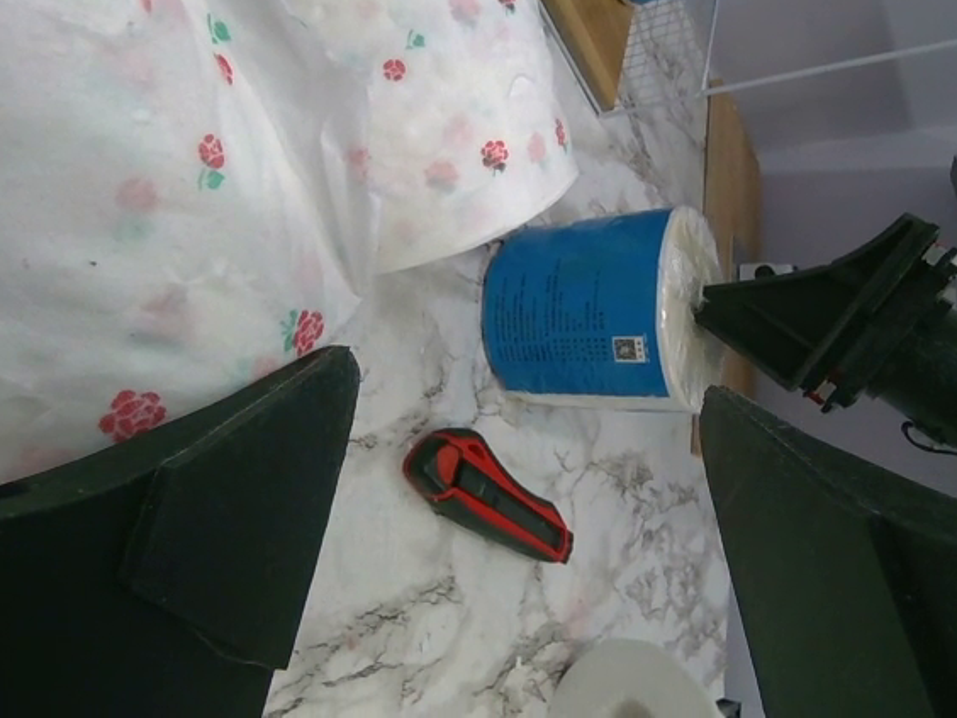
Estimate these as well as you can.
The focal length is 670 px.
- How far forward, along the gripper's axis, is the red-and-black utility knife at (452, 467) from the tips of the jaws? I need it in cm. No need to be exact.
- 6 cm
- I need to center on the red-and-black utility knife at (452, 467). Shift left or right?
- Left
